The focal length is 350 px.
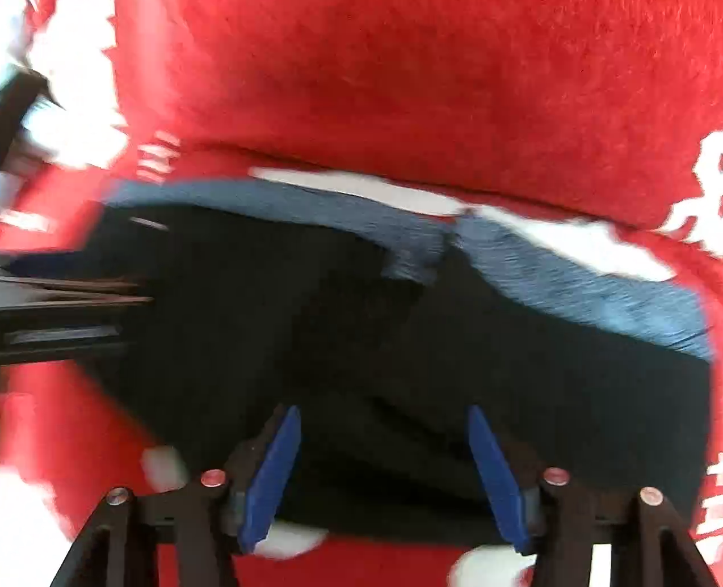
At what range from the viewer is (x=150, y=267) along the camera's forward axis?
0.263 metres

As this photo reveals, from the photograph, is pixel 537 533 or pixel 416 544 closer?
pixel 537 533

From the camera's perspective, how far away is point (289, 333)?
0.212 meters

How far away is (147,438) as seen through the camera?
0.201 m

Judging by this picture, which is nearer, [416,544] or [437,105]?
[416,544]

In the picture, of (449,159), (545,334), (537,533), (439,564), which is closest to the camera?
(537,533)

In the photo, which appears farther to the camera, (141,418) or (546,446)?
(141,418)

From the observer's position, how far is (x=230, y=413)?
0.643ft

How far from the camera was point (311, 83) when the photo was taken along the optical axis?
0.833ft

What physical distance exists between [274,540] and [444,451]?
0.113m

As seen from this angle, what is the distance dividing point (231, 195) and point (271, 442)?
9.82 inches

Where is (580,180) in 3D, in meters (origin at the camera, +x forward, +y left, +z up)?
(0.212, -0.159, 0.088)

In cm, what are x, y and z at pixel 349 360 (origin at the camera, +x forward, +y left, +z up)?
(19.7, 0.7, -3.8)

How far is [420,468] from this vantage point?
0.164 m

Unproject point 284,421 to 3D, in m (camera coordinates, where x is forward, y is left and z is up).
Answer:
(0.104, 0.025, -0.040)

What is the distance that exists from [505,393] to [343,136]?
235 millimetres

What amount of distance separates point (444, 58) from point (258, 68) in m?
0.168

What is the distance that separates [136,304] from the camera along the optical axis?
0.812ft

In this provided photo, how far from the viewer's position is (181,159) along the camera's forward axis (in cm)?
33.6

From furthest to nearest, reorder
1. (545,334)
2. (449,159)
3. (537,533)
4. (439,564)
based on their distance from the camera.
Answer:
(449,159)
(545,334)
(439,564)
(537,533)

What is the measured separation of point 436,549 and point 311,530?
0.071 m

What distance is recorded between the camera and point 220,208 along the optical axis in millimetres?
281

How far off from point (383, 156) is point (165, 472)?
0.290m
